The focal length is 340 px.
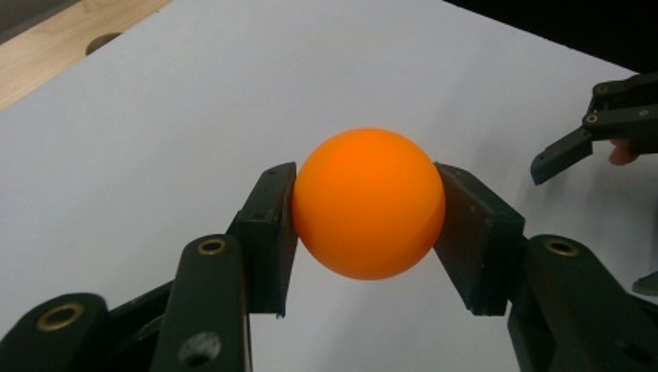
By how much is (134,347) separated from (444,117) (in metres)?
0.279

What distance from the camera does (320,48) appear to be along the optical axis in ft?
1.051

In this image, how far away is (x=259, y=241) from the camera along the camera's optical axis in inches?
2.95

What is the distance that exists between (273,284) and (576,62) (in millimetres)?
398

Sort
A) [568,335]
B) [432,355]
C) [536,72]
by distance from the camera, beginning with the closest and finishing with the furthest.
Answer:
[568,335] → [432,355] → [536,72]

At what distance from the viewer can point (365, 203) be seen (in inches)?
3.22

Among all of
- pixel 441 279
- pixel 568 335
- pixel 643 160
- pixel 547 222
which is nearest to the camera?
pixel 568 335

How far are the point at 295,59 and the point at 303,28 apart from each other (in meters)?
0.046

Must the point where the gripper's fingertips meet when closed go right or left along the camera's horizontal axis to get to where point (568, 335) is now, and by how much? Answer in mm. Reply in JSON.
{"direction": "right", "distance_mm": 28}

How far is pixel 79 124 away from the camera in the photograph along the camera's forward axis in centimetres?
25.4

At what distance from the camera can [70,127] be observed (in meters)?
0.252

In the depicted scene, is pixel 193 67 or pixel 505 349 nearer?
pixel 505 349

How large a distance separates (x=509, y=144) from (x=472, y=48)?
121 millimetres

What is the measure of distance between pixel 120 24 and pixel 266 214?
382 millimetres

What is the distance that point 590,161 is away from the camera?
27.4 cm

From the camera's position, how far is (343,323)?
0.650 ft

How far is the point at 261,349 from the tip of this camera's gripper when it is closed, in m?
0.123

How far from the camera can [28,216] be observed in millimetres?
216

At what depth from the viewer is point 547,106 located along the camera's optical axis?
0.304 meters

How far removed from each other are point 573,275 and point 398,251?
0.117 ft

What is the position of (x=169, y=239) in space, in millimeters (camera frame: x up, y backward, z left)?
(-35, -216, 101)

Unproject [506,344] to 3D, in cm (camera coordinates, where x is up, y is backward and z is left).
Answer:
(-9.5, -19.8, -10.7)

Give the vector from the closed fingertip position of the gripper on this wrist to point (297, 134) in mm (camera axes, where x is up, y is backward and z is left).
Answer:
(47, -155, 35)

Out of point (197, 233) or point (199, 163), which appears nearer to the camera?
point (197, 233)

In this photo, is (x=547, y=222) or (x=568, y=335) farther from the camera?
(x=547, y=222)

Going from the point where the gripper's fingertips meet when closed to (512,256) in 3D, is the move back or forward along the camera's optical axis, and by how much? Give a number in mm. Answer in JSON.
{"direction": "back", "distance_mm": 38}

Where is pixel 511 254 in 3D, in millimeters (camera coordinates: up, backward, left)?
(-16, -74, -41)
